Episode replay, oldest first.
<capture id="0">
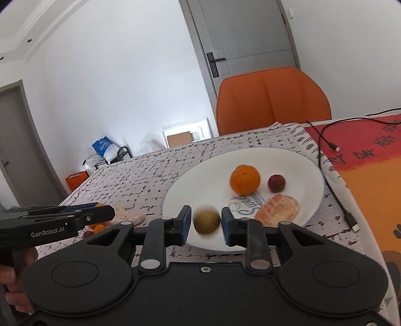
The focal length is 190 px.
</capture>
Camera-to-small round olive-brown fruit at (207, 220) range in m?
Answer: The small round olive-brown fruit at (207, 220) sits about 0.12 m away.
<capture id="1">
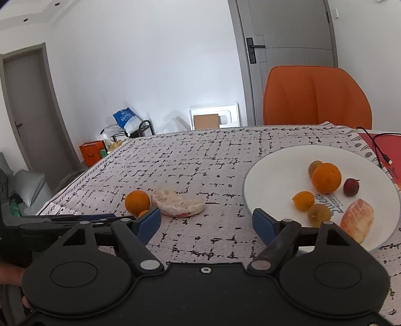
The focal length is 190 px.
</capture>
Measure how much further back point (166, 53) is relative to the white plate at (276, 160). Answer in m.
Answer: That's about 1.29 m.
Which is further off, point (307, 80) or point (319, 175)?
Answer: That's point (307, 80).
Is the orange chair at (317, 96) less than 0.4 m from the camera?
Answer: No.
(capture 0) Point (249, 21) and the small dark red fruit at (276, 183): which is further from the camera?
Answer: Point (249, 21) lies farther out.
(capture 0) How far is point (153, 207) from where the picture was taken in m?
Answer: The camera is 0.30 m from point (153, 207).
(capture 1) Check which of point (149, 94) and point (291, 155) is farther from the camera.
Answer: Point (149, 94) is further away.
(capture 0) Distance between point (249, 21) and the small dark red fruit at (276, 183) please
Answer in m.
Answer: Roughly 1.64 m.
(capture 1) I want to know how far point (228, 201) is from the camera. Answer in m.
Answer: Estimated at 0.25 m.
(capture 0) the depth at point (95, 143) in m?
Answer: Close to 1.76 m.
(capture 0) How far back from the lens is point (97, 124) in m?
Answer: It's roughly 1.88 m from the lens.
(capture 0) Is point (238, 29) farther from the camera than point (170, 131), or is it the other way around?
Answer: Point (170, 131) is more distant.
